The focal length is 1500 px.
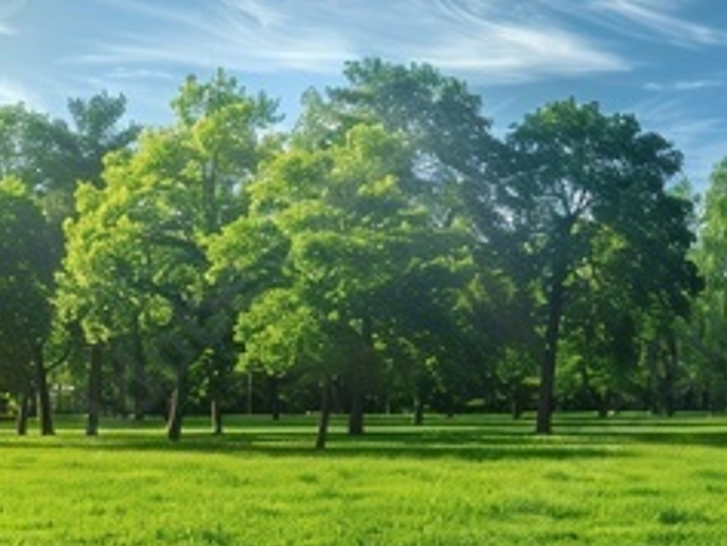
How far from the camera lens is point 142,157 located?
43.7 m

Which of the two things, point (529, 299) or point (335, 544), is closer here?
point (335, 544)

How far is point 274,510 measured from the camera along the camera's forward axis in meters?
16.2

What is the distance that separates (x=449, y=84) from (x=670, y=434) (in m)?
14.7

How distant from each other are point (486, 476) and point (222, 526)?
26.7ft

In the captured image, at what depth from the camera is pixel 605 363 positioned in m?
65.8

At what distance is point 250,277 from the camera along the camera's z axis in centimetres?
3945

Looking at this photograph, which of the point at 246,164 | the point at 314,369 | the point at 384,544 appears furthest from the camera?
the point at 246,164

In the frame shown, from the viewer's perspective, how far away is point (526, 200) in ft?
174

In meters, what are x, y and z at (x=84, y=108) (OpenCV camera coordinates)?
(-11.04, -6.54, 59.98)

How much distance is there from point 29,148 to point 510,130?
18956 mm

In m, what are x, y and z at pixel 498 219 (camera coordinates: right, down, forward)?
(4.78, -1.89, 52.42)

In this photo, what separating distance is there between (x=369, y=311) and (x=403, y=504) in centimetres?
1999

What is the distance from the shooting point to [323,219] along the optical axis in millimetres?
37405

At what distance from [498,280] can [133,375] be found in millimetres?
12435

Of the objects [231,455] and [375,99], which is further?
[375,99]

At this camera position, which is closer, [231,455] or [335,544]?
[335,544]

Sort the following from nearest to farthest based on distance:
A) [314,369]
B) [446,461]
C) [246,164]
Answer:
1. [446,461]
2. [314,369]
3. [246,164]

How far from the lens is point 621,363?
59.7 metres

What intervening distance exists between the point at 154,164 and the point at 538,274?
15.9m

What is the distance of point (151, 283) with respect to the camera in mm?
42361

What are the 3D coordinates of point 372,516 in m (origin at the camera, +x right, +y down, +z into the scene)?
(0.11, 2.49, 15.32)

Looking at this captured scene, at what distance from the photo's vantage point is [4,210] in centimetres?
4434
